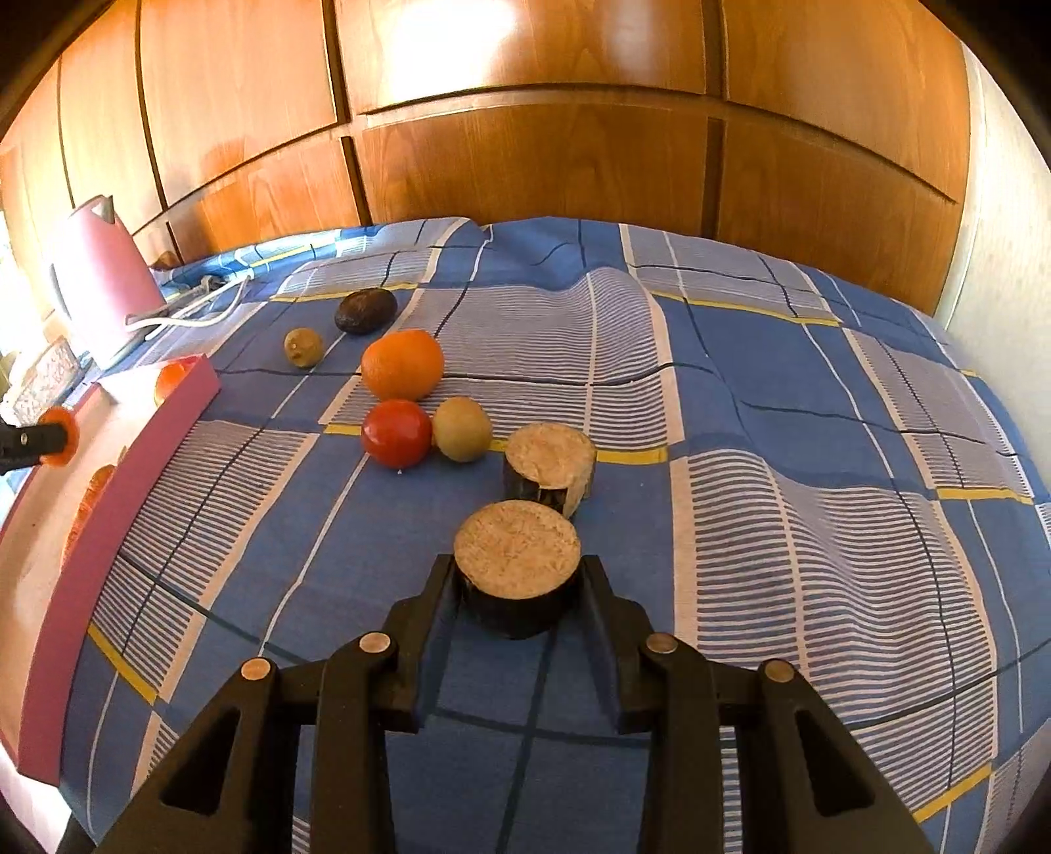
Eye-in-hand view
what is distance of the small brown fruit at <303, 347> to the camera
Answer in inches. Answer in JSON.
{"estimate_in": 8.8}
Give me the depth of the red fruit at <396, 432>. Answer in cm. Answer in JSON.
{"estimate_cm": 15.8}
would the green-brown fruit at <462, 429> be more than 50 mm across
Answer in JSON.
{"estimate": false}
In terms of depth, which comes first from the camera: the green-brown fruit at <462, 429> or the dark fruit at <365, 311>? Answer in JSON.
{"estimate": "green-brown fruit"}
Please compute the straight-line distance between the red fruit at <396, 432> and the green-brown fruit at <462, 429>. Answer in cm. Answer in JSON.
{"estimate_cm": 2.7}
